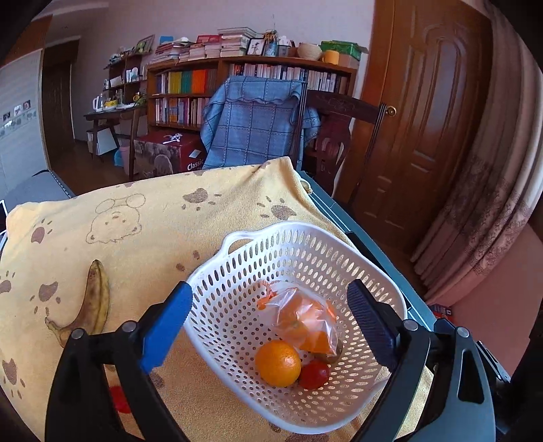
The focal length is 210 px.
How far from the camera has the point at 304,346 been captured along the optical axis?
0.152m

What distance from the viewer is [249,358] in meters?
0.167

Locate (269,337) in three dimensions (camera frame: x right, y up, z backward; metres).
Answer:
(0.000, -0.114, -0.189)

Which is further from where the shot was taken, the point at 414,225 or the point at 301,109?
the point at 414,225

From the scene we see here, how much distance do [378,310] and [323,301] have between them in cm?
10.7

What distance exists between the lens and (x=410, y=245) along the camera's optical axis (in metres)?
1.343

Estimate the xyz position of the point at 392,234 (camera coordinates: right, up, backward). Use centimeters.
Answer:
(92.3, -7.4, -137.8)

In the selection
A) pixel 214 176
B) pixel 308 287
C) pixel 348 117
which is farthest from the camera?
pixel 348 117

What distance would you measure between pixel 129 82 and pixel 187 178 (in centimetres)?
219.3

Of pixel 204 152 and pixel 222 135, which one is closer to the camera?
pixel 222 135

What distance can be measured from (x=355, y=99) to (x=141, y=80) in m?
2.041

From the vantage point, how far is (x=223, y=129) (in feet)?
3.519

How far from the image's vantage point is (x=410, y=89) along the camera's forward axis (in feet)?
2.792

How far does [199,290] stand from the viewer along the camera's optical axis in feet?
0.520

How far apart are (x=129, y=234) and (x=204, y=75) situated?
1456mm

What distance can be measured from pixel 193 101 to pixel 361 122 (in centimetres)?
121.3

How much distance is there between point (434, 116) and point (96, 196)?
1.585m

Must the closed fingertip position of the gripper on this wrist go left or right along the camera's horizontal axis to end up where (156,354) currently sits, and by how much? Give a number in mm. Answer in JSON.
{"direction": "left", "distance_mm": 45}

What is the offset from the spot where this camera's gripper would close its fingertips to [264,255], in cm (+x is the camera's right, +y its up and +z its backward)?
(-0.5, 0.3, -8.6)

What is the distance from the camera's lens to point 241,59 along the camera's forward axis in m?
0.966

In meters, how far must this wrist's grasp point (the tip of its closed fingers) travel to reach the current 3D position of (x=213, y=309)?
0.083

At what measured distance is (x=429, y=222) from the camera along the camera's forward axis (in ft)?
3.890

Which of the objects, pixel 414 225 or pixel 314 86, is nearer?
pixel 314 86

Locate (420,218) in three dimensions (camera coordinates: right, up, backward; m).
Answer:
(1.080, 0.044, -1.213)

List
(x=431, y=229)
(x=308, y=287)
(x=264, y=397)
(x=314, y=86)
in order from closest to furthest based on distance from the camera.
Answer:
(x=264, y=397), (x=308, y=287), (x=314, y=86), (x=431, y=229)

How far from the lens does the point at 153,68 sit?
116.9 cm

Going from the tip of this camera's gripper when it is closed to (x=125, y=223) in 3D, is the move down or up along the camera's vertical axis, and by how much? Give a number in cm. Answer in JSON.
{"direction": "up", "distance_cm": 3.6}
